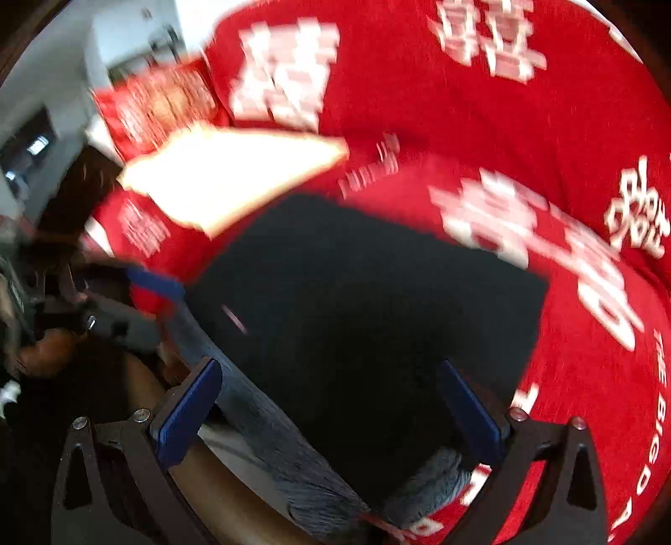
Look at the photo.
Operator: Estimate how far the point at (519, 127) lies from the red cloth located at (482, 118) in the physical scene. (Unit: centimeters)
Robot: I get 7.1 cm.
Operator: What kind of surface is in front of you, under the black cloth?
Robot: It is a surface covered in red fabric with white lettering and patterns.
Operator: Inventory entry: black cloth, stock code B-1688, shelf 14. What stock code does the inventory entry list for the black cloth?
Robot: B-1688
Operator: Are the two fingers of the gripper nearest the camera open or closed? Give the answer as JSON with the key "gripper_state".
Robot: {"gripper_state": "open"}
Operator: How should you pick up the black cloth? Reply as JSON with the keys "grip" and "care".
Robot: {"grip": "pinch an edge of the fabric between the fingers", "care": "lift slowly so it does not drag the fabric beneath it"}
